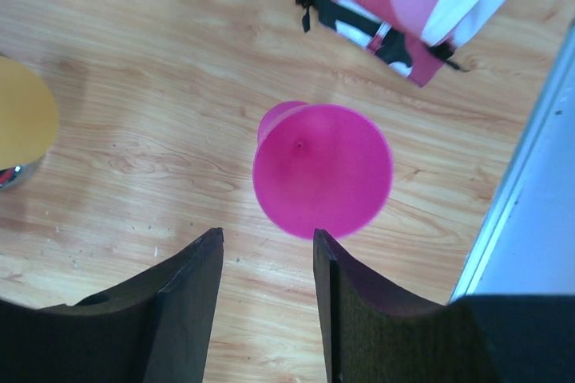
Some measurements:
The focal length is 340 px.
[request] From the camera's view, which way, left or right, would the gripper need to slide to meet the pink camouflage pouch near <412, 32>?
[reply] right
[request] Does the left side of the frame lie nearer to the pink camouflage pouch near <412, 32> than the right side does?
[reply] no
